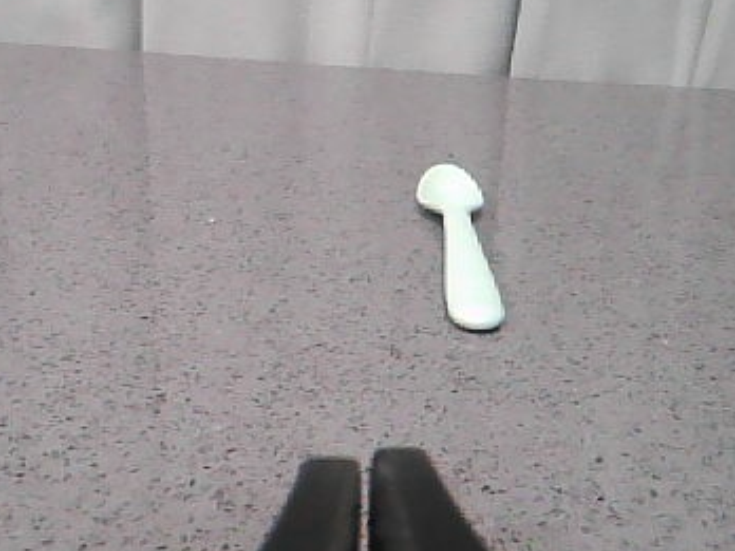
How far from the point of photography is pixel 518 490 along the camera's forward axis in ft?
1.025

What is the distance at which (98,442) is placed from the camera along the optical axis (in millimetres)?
321

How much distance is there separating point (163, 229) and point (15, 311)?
0.097 m

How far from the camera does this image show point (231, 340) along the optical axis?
1.259 ft

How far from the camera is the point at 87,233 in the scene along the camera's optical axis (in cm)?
46.6

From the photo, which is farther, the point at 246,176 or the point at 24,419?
the point at 246,176

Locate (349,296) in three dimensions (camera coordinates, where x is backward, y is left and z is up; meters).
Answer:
(-0.423, 0.007, -0.009)

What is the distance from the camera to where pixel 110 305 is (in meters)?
0.405

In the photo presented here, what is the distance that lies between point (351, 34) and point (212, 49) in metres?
0.104

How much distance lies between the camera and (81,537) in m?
0.282

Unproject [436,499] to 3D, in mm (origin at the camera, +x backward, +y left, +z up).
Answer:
(-103, -7, -22)

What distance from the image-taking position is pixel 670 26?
0.758m

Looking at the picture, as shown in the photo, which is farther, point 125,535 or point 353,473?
point 125,535

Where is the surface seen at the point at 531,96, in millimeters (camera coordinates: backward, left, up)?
(-721, -114, 125)

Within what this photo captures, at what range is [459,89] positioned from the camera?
2.372ft

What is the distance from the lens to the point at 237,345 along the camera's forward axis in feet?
1.254

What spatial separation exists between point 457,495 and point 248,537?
64 millimetres

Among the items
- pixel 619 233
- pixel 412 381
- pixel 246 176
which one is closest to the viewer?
pixel 412 381

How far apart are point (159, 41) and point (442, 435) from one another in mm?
519

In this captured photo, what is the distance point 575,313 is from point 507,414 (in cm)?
8.7

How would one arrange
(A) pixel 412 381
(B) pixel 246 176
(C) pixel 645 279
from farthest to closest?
(B) pixel 246 176
(C) pixel 645 279
(A) pixel 412 381

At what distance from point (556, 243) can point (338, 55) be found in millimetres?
338

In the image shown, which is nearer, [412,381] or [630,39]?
[412,381]
